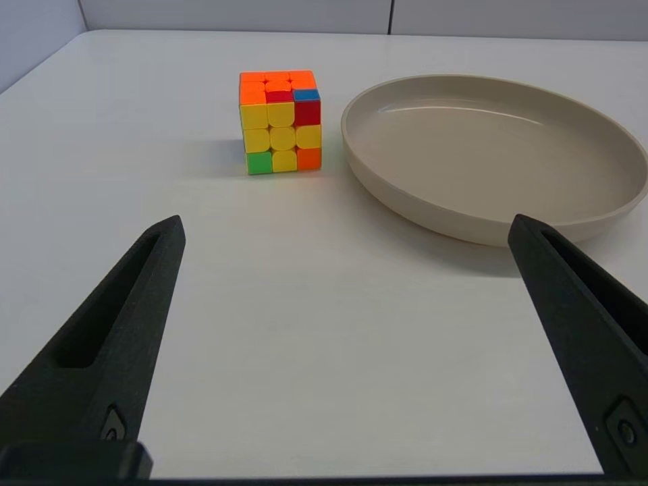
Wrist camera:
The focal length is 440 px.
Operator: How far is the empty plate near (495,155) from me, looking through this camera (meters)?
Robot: around 0.343 meters
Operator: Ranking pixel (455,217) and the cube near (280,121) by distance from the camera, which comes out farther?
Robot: the cube near (280,121)
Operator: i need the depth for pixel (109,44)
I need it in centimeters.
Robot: around 54.2 centimeters
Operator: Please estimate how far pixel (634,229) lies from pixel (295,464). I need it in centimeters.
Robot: around 26.3 centimeters
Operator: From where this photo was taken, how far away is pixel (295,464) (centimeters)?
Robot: around 17.0 centimeters
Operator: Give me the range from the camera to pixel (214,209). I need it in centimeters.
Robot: around 29.2 centimeters
